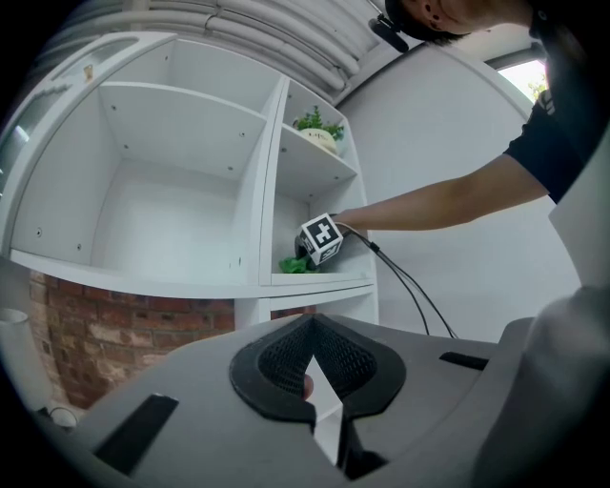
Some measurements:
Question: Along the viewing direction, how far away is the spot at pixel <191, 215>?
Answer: 32.2 centimeters

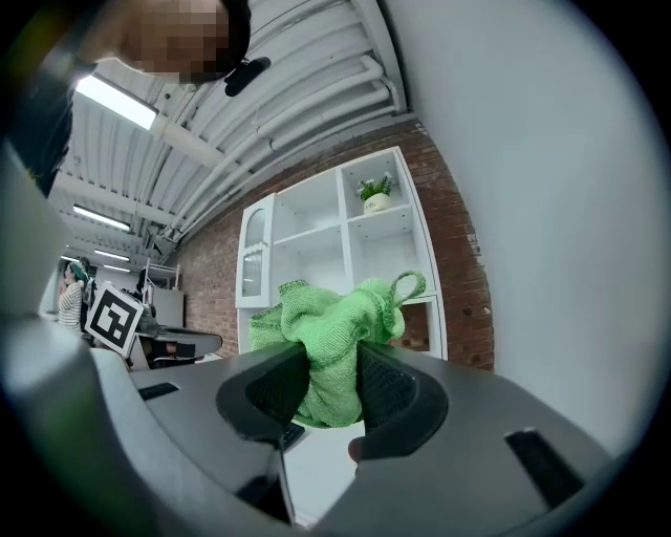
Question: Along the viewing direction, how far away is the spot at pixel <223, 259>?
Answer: 155.6 centimeters

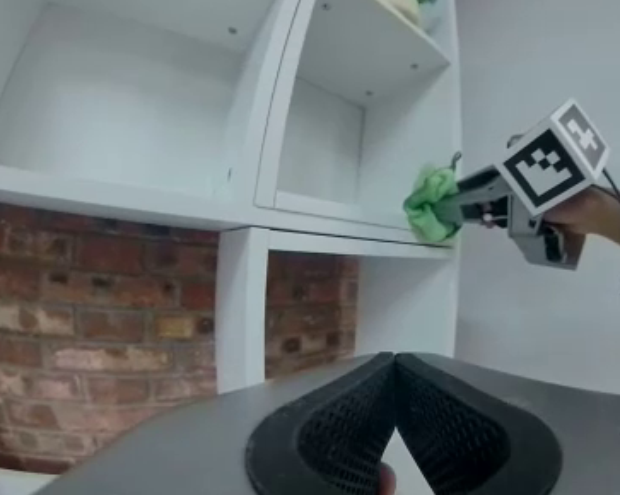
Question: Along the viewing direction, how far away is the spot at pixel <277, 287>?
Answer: 54.1 centimeters

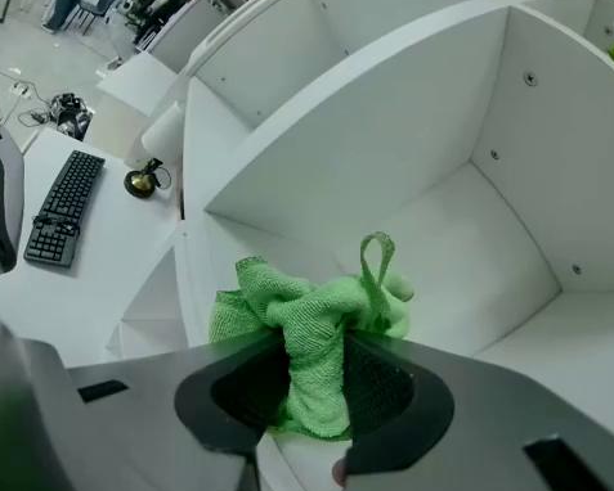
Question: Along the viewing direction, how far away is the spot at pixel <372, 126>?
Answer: 12.6 centimeters

